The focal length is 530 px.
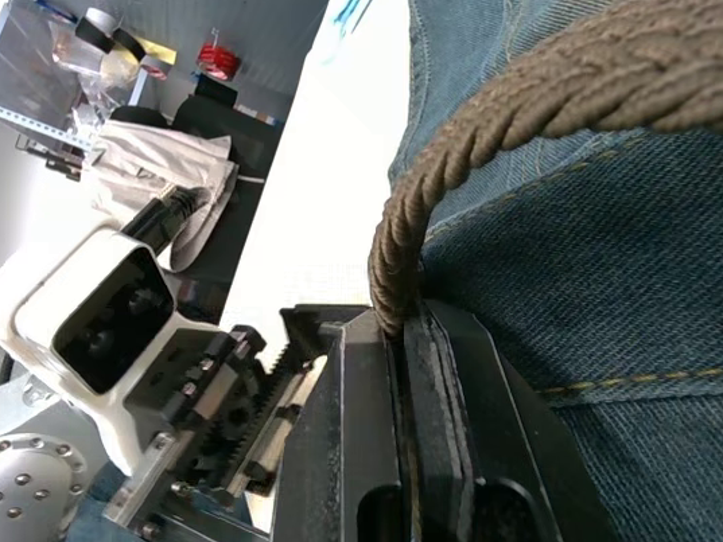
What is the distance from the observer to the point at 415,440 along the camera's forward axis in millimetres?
61

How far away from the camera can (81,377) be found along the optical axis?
0.521 ft

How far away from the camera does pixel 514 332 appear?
0.100m

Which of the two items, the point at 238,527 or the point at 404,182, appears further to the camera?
the point at 238,527

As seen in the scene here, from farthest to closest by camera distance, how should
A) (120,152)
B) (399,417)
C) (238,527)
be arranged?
1. (120,152)
2. (238,527)
3. (399,417)

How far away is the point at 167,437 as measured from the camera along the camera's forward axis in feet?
0.568

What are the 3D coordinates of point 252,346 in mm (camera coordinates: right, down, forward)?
(-39, 27, 188)

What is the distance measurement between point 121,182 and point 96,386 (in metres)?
1.030

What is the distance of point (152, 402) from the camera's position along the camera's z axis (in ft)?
0.575

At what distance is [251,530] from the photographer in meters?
0.162

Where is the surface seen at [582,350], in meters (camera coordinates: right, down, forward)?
(0.039, 0.014, 0.091)

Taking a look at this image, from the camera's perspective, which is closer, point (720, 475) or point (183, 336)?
point (720, 475)

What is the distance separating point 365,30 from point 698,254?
1.745 feet

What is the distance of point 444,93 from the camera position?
0.788ft

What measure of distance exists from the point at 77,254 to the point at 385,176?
0.253 meters

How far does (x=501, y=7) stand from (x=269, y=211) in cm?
52.0

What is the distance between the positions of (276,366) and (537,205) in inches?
5.53

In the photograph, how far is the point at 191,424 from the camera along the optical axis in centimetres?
17.4

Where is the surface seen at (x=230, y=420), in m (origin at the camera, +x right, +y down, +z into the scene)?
(-0.047, 0.054, 0.189)

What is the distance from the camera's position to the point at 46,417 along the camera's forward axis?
21.6 centimetres

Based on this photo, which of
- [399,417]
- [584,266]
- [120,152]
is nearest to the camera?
[399,417]

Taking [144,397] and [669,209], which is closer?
[669,209]

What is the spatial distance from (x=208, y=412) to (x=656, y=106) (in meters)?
0.161
